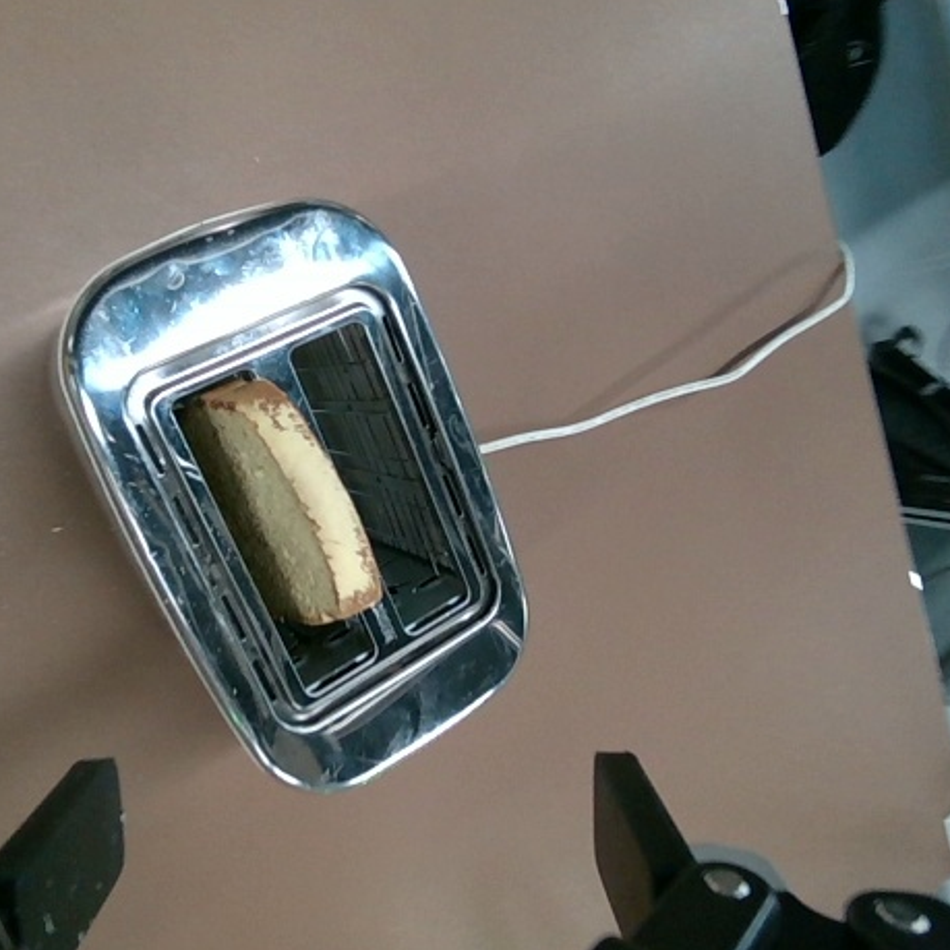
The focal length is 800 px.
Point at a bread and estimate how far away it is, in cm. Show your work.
Pixel: (268, 468)
Edges: (227, 386), (341, 618)
Size in the image = √((341 - 227)² + (618 - 386)²) = 258 px
Physical size ≈ 10.2 cm
Depth = focal length × physical size / size in the image = 800 × 10.2 / 258 = 31.6 cm
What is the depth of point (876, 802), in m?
0.83
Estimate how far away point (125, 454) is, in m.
0.30
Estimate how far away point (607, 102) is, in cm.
59.4
